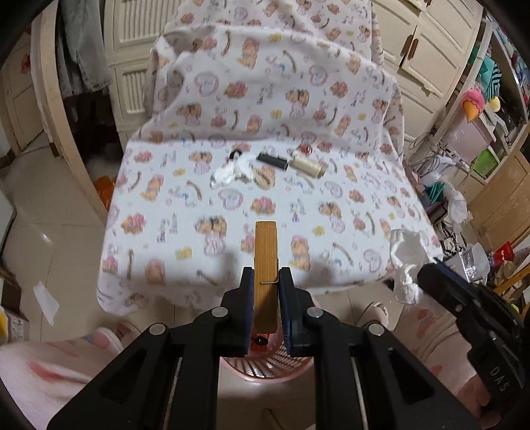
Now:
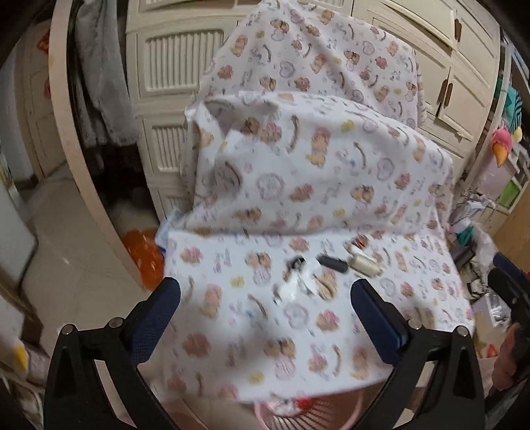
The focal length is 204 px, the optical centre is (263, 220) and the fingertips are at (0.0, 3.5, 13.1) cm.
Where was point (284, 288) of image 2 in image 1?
[220, 172]
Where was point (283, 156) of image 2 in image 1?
[217, 60]
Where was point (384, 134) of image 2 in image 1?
[312, 46]
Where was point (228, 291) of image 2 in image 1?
[170, 179]
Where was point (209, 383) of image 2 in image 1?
[138, 259]
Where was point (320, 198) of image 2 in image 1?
[255, 98]
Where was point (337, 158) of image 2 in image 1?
[267, 62]
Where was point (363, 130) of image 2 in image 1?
[291, 41]
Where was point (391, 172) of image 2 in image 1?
[324, 79]
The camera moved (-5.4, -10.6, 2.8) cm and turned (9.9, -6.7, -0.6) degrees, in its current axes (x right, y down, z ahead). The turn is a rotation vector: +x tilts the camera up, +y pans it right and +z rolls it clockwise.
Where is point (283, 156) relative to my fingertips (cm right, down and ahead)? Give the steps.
Same point in image 1: (217, 60)
Lens distortion: too large to triangulate
Depth ≈ 21.2 cm
Right of the camera ≈ 2.1 cm
Down from the camera ≈ -6.9 cm
Offset = (right, down, depth) − fingertips = (2.1, -6.9, 21.2) − (0.0, 3.5, 13.1) = (2.1, -10.4, 8.1) cm
Between the fingers? no
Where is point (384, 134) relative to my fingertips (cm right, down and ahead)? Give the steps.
Same point in image 1: (312, 46)
Lens distortion: too large to triangulate
Depth ≈ 21.0 cm
Right of the camera ≈ 15.4 cm
Down from the camera ≈ -11.0 cm
Offset = (right, down, depth) − fingertips = (15.4, -11.0, 21.0) − (0.0, 3.5, 13.1) = (15.4, -14.5, 7.9) cm
Between the fingers? no
